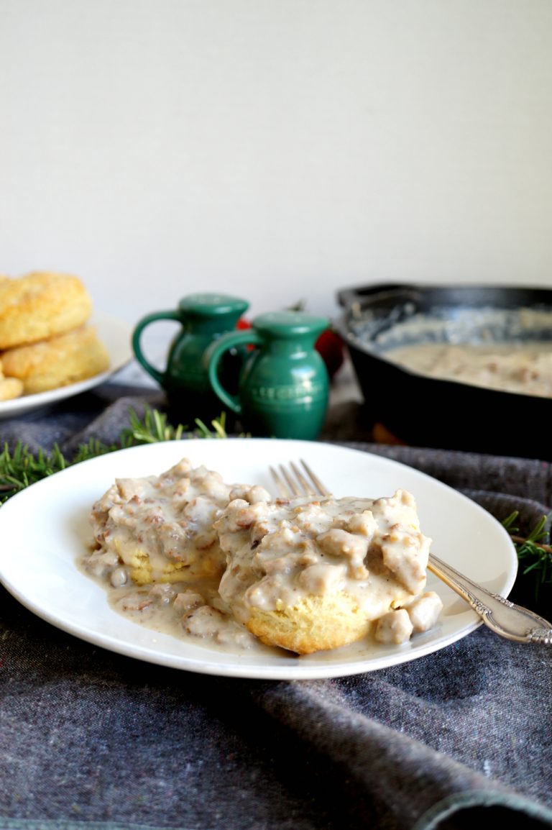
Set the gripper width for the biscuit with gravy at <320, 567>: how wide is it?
0.082 meters

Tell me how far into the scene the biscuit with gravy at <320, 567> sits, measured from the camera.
I'd say 0.510 meters.

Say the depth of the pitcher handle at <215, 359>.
I'd say 0.735 meters.

